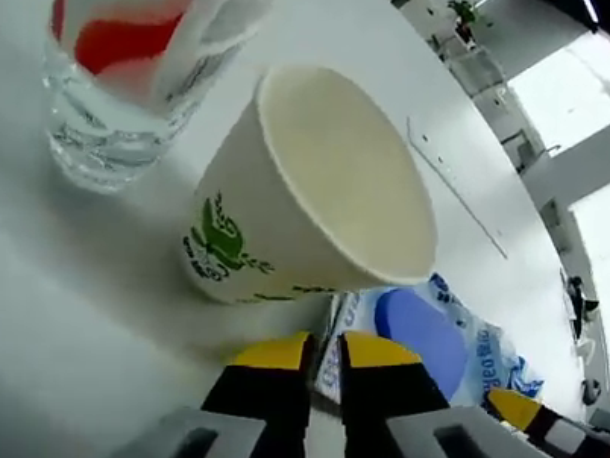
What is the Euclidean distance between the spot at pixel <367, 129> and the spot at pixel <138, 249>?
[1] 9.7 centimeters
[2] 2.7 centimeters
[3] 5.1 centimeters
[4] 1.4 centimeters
1
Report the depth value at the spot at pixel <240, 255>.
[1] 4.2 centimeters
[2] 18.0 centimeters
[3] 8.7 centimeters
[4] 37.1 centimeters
3
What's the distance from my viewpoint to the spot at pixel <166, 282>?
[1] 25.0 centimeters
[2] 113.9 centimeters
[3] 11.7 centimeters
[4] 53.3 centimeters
3
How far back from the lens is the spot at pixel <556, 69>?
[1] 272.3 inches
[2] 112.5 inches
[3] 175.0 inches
2
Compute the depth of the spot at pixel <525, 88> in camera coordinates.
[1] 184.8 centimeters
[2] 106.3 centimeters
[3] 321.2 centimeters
3
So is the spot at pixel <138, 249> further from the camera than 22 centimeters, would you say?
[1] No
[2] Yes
1
